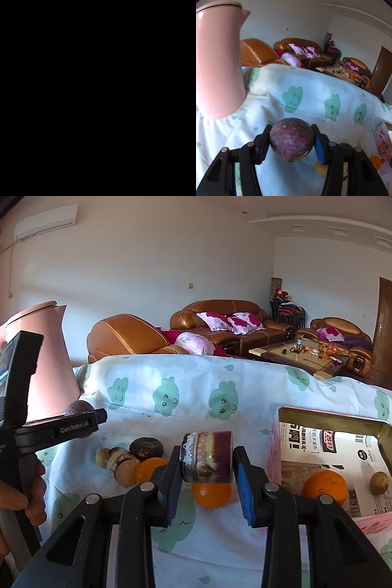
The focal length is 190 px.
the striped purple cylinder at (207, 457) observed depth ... 0.10 m.
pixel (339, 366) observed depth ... 1.36 m.
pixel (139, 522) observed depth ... 0.05 m.
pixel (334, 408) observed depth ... 0.21 m.
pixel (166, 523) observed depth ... 0.06 m.
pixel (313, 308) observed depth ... 3.24 m.
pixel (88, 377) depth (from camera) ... 0.35 m.
